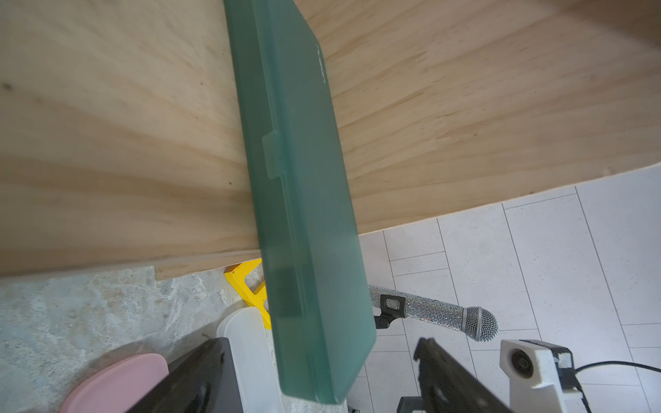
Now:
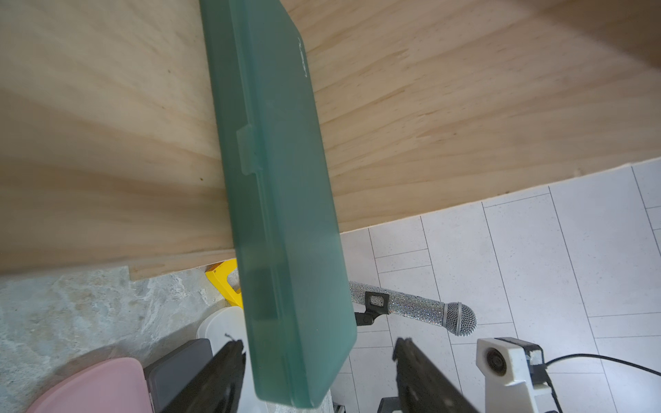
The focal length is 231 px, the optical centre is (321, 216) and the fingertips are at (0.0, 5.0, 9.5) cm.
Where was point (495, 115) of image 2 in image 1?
[518, 114]
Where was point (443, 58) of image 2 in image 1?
[463, 59]
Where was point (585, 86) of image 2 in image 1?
[617, 81]
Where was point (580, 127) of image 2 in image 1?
[610, 124]
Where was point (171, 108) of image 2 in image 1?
[203, 117]
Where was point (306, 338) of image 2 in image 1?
[329, 336]
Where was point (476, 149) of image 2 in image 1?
[498, 149]
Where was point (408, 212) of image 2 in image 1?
[427, 214]
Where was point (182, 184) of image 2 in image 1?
[213, 188]
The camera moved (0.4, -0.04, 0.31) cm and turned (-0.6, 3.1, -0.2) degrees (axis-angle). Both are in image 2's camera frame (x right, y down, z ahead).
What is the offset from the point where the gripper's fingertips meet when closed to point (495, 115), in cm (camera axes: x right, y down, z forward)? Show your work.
Match in image 1: (518, 114)
Lens distortion: small
With the camera's turn undone = (518, 114) rotated by (0.6, -3.1, 0.2) degrees = (499, 116)
Parallax in x = 499 - 495 = 4 px, too small to triangulate
Estimated depth ≈ 11.3 cm
Right of the camera ≈ 8.5 cm
Down from the camera ≈ -4.7 cm
Offset = (right, down, depth) - fingertips = (8.5, -4.7, 11.3) - (0.0, 5.0, 9.5) = (8.5, -9.7, 1.8) cm
Between the fingers? no
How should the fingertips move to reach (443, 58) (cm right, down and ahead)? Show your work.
Match in image 1: (463, 59)
Lens distortion: small
With the camera's turn undone = (463, 59) rotated by (0.6, -3.1, 0.2) degrees = (448, 61)
Parallax in x = 448 - 443 = 5 px, too small to triangulate
Estimated depth ≈ 12.2 cm
Right of the camera ≈ 6.5 cm
Down from the camera ≈ -7.9 cm
Offset = (right, down, depth) - fingertips = (6.5, -7.9, 12.2) - (0.0, 5.0, 9.5) = (6.5, -12.9, 2.7) cm
Between the fingers? no
